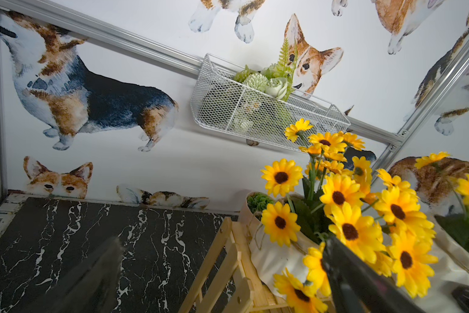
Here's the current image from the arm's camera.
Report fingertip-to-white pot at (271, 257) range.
0.166 m.
